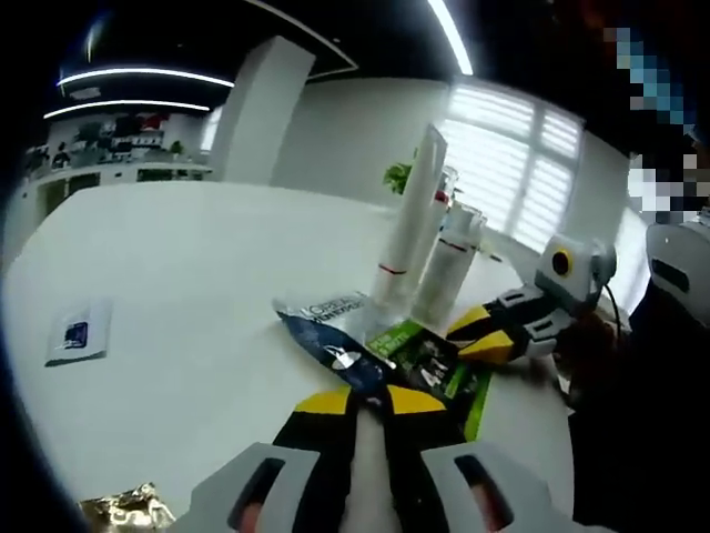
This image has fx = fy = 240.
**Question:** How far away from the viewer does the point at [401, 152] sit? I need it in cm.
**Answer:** roughly 248.5 cm

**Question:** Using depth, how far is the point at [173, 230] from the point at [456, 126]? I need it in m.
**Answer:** roughly 2.831 m

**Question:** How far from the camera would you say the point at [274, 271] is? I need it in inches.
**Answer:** roughly 9.3 in

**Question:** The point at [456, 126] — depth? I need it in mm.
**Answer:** roughly 2110 mm

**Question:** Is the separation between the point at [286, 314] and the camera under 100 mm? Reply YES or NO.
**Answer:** NO

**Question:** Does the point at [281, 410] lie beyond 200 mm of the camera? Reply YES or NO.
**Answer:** NO

